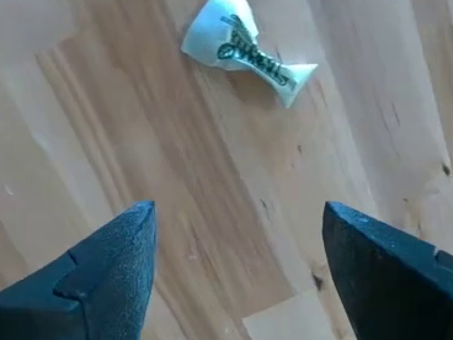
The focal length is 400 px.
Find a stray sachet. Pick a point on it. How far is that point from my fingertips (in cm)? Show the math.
Where the fingertips would meet: at (245, 217), depth ≈ 10.9 cm
Stray sachet: at (220, 43), depth ≈ 16.9 cm
Forward = object depth − fingertip depth = 16.9 − 10.9 = 6.0 cm
Right of the fingertips ≈ -0.4 cm
Down from the fingertips ≈ -6.3 cm
Straight-line distance = √(forward² + right² + down²) = √(6.0² + (-0.4)² + (-6.3)²) = 8.7 cm
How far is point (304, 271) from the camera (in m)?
0.219
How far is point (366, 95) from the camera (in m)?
0.192
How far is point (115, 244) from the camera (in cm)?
7.8
